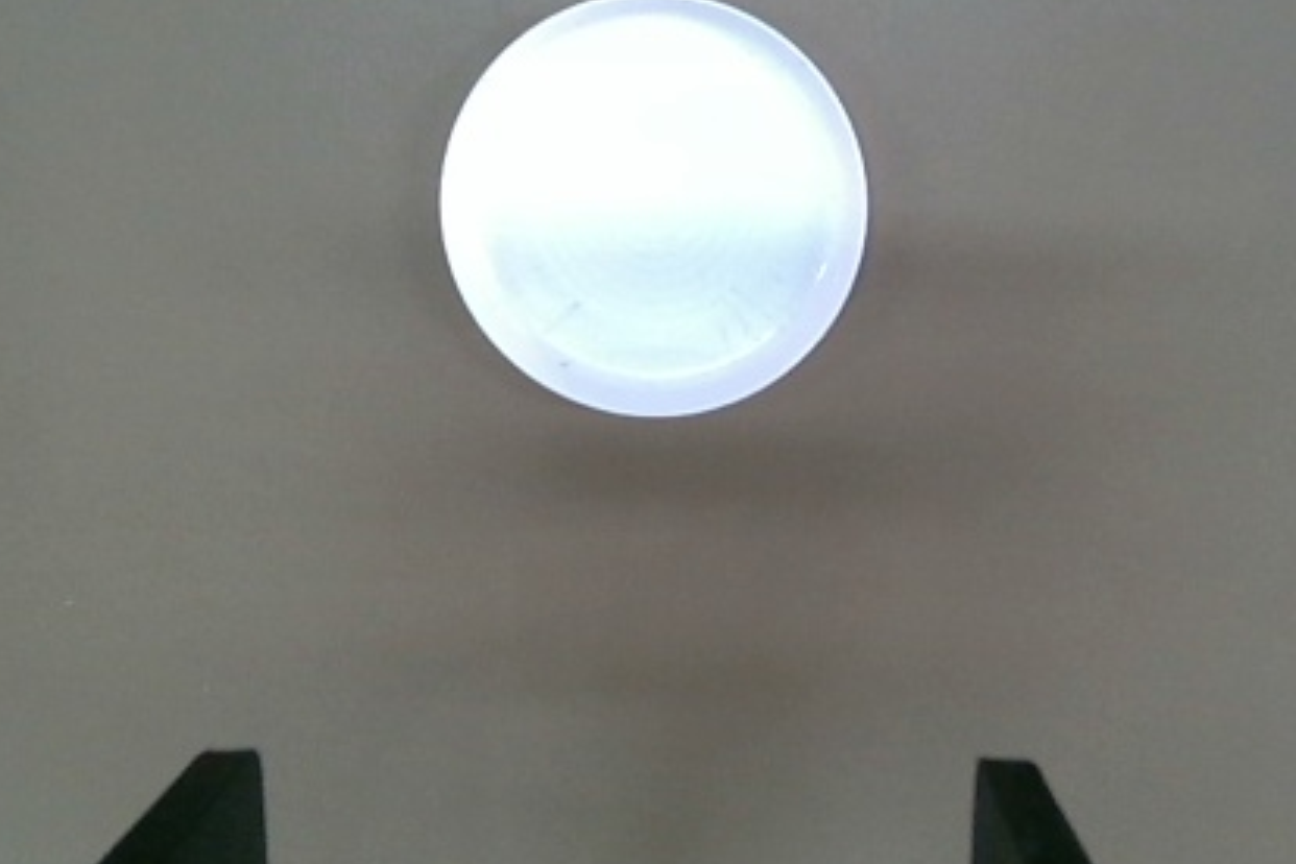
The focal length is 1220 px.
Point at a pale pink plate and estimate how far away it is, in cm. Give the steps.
Position in the image: (655, 201)
Endpoints: (501, 52), (804, 355)
Size in the image = √((804 - 501)² + (355 - 52)²) = 429 px
Actual size ≈ 18.7 cm
Distance = focal length × actual size / size in the image = 1220 × 18.7 / 429 = 53.2 cm
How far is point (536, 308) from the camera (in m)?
0.549
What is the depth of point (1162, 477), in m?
0.574
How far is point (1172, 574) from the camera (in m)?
0.584
